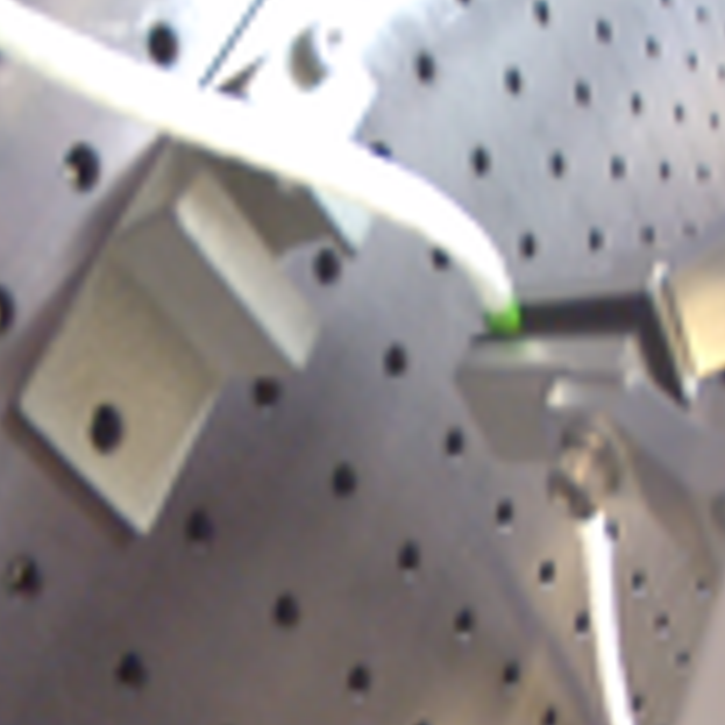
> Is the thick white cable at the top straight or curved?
It is curved.
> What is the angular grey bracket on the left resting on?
It is resting on the metal surface with rows of holes.
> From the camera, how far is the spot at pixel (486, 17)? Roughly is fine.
around 20 centimeters
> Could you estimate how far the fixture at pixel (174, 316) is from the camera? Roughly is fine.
around 13 centimeters
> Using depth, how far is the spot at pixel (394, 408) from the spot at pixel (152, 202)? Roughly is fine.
around 7 centimeters
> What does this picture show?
It shows a blurry close-up of a metal surface dotted with rows of holes, with angular grey metal fixtures and white cables on it.
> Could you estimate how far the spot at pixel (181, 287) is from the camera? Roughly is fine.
around 12 centimeters
